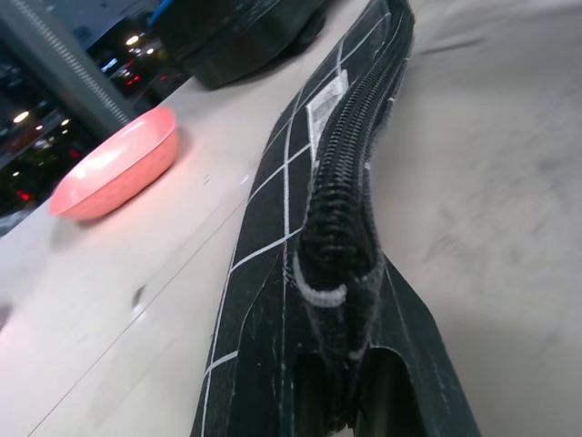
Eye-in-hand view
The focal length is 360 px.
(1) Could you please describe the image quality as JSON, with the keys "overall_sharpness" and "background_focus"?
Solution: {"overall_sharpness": "somewhat soft", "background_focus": "blurry"}
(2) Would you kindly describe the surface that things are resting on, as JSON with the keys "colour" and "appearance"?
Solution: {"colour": "whitish grey", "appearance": "flat, with some marks"}
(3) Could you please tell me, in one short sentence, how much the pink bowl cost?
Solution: I'm afraid I can't tell the bowl's price from this photo.
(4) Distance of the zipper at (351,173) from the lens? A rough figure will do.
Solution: 65 millimetres
